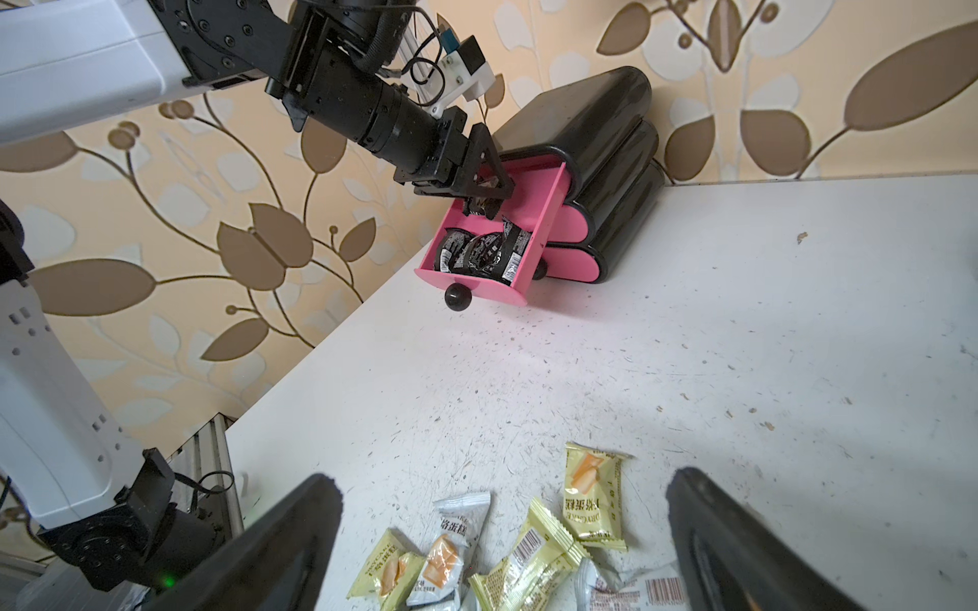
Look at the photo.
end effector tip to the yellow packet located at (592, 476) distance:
21 cm
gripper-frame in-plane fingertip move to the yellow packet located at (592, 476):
right: 8 cm / down: 15 cm
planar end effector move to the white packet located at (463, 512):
left: 3 cm / down: 21 cm
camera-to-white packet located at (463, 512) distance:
31 cm
